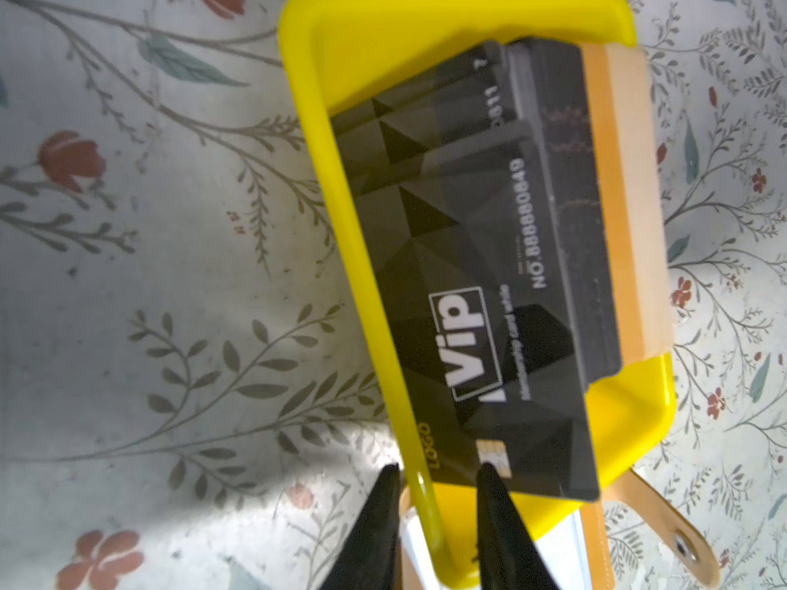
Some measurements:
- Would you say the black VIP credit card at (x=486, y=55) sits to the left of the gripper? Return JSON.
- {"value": false}
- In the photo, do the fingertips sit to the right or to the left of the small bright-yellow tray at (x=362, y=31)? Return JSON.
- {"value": "right"}
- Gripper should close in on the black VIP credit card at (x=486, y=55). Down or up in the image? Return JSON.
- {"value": "up"}
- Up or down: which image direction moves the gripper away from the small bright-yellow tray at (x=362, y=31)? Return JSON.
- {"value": "down"}
